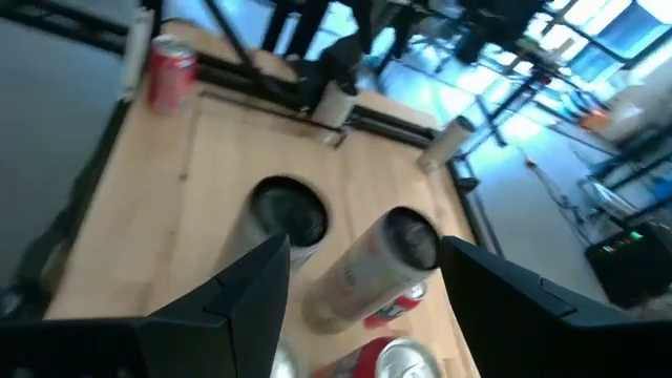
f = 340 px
Were the slim can seen at (x=385, y=263) swapped with the red can seen at (x=171, y=54), would the slim can seen at (x=385, y=263) move toward the right side of the frame?
=> No.
If the wrist camera rolled 180 degrees about its lens axis, on which side of the red can seen at (x=171, y=54) would the slim can seen at (x=385, y=263) appear, right or left?
=> Left.
In pixel coordinates with the origin at the top-left and y increasing downward, which has the larger y value: the red can seen at (x=171, y=54) or the white can seen at (x=292, y=214)?
=> The white can.
